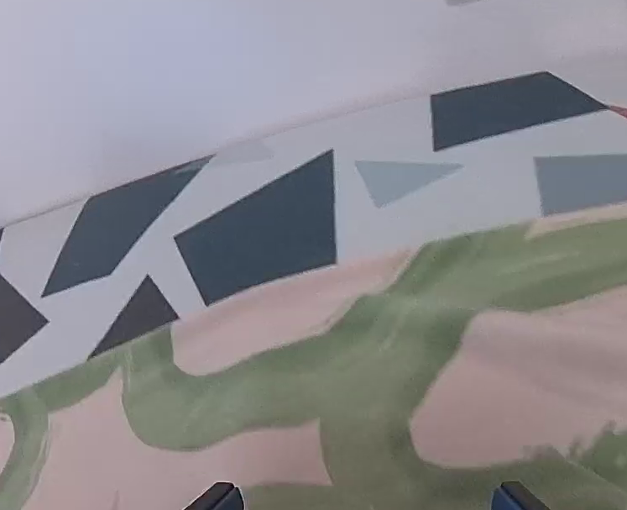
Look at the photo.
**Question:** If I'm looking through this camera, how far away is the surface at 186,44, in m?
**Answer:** 0.413 m

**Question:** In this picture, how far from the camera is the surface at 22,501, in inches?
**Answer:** 9.3 in

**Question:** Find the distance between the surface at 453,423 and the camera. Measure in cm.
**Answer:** 21.4 cm

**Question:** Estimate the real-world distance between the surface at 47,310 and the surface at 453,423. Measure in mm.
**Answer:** 275 mm

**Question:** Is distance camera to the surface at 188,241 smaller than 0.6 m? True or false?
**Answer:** true

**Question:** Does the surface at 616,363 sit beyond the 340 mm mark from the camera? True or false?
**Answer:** false

